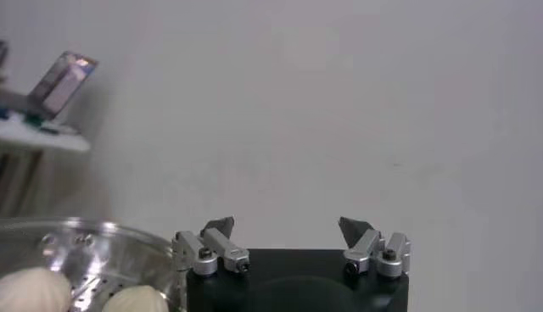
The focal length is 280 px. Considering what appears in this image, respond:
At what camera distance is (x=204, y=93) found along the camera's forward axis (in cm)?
73.5

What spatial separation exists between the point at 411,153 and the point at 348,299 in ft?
1.158

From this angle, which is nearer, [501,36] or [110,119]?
[501,36]

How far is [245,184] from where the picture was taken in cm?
59.4

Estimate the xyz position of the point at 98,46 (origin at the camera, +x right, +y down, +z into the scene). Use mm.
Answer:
(-684, -432, 1071)

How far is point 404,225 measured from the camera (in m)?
0.407

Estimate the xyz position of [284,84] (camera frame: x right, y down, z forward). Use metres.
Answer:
(0.021, -0.154, 0.588)

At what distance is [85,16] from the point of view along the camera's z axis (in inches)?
43.53

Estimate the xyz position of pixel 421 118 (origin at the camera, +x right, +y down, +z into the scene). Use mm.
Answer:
(225, -60, 425)

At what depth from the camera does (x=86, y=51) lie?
1.086 metres

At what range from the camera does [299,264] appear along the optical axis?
0.153 meters

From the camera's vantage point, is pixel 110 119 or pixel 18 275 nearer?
pixel 18 275

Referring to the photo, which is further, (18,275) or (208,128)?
(208,128)

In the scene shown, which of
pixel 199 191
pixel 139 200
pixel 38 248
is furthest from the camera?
pixel 139 200

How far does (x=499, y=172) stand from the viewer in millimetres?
358

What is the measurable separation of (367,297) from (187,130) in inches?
27.11

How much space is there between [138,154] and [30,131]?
0.263 metres

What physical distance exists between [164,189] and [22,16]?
1126 mm

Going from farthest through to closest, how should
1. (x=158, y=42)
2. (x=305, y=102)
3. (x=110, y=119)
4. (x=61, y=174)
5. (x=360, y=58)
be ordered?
(x=61, y=174), (x=110, y=119), (x=158, y=42), (x=305, y=102), (x=360, y=58)

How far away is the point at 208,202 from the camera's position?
64.7 centimetres

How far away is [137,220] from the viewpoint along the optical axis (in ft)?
2.609

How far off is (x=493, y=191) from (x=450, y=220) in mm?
64

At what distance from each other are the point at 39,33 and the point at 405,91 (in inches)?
57.59
